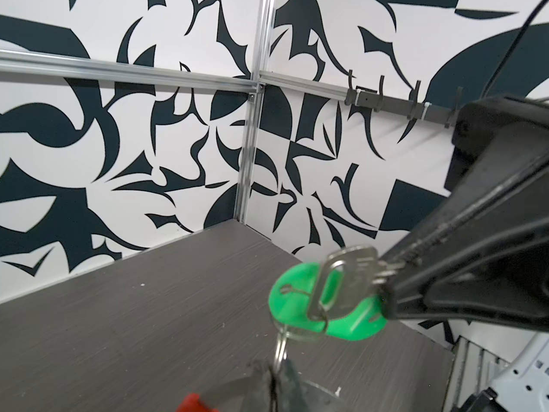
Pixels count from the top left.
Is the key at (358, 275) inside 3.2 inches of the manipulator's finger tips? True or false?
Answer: true
